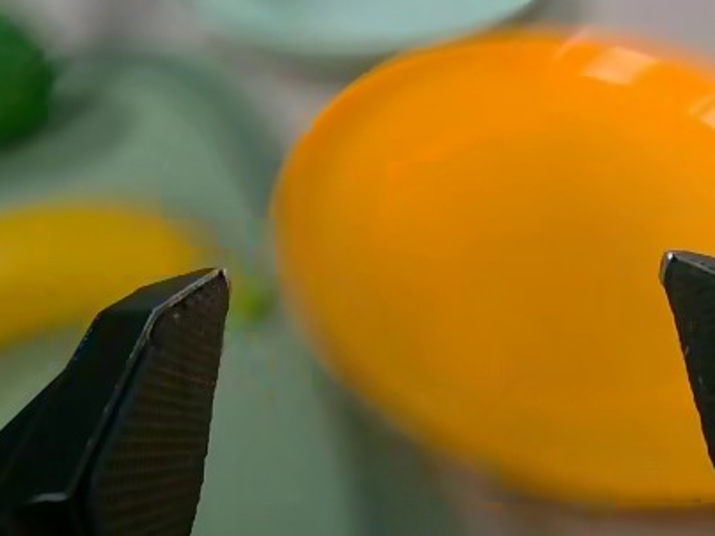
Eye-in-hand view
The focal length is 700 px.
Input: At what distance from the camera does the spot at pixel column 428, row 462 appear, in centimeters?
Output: 17.9
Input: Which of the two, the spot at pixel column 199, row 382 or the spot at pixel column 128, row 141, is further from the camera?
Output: spot at pixel column 128, row 141
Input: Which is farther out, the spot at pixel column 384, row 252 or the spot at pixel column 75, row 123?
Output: spot at pixel column 75, row 123
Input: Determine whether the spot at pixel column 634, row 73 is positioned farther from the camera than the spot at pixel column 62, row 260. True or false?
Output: True
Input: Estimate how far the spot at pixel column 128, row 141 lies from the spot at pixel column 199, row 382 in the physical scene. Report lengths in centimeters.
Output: 20.5
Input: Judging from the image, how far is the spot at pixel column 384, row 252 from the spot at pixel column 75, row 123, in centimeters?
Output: 14.2
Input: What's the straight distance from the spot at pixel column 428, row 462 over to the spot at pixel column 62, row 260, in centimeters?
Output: 11.5
